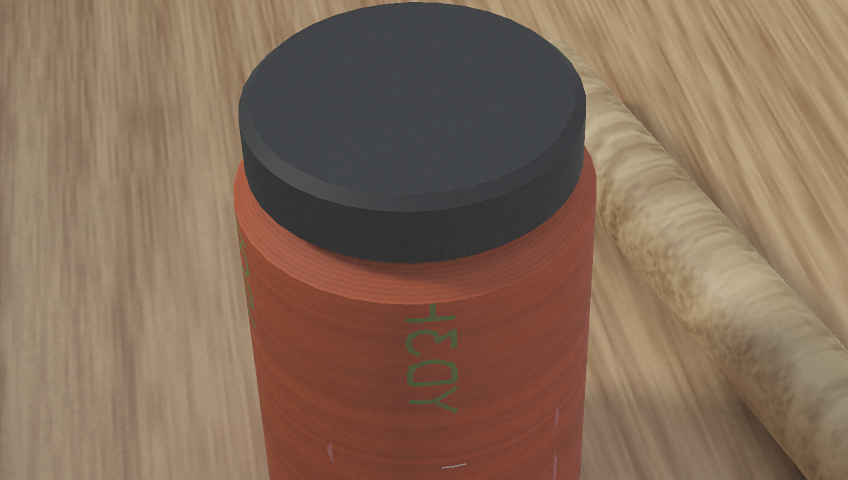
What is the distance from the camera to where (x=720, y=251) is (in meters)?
0.38

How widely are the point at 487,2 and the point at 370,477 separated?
9.34 inches

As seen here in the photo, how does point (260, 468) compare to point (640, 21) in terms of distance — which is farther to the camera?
point (640, 21)

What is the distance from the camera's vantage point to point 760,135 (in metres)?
0.45

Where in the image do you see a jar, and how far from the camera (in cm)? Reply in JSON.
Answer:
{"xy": [417, 248], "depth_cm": 26.8}

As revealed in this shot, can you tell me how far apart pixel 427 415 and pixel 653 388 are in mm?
105

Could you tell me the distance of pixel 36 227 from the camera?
0.43 metres

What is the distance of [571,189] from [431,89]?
3.0 cm

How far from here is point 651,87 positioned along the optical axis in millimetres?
471

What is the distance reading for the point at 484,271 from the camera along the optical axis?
27.5 cm

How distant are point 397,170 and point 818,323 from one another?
13.5cm

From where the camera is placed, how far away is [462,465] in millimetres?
301

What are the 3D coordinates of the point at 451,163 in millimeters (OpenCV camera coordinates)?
(5, -13, 269)

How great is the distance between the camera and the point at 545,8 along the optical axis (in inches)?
19.84

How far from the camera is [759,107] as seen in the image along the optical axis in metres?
0.46

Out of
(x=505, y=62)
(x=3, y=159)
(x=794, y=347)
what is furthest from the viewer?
(x=3, y=159)

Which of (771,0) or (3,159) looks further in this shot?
(771,0)

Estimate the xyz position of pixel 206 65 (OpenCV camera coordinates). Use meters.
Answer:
(-0.065, -0.052, 0.485)
